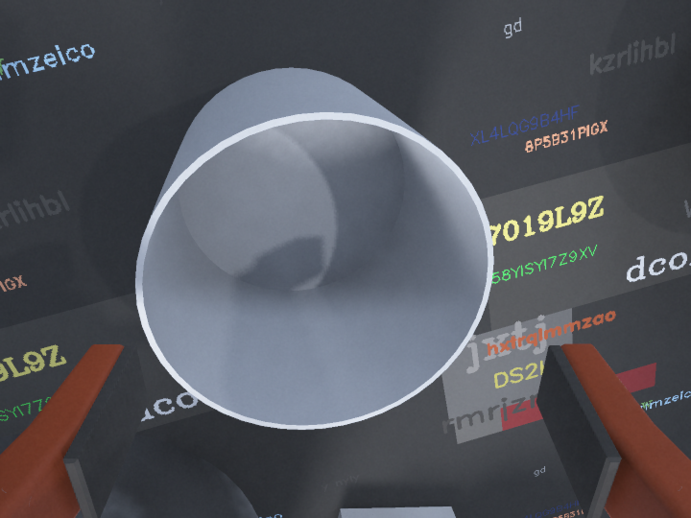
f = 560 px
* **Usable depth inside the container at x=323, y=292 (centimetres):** 6.7
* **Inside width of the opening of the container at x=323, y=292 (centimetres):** 7.8
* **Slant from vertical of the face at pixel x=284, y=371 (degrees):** 1
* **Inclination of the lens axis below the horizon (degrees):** 62
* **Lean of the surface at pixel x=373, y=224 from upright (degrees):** 90
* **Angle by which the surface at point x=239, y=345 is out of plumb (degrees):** 1
